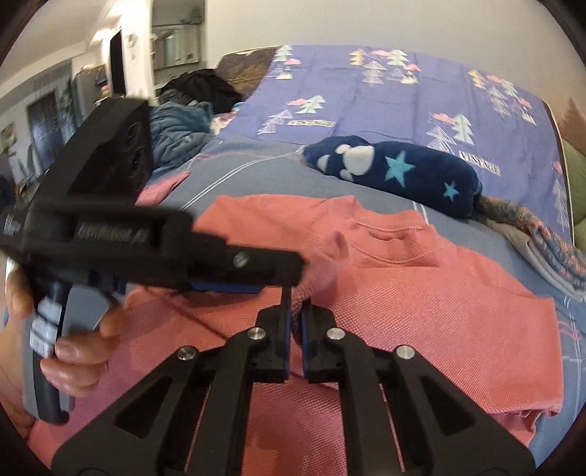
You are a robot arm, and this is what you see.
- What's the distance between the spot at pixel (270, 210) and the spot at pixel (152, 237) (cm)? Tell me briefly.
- Close to 18.9 centimeters.
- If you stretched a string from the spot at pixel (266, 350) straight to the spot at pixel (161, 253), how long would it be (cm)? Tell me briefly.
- Best guess: 5.0 centimeters.
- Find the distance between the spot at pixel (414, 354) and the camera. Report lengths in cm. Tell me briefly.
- 6.3 centimeters, roughly.
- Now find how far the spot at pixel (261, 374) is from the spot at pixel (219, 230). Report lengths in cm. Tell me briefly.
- Just about 17.4 centimeters.
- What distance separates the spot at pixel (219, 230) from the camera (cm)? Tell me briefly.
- The depth is 22.1 centimeters.
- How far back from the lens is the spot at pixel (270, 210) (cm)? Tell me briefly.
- 24.7 centimeters, roughly.
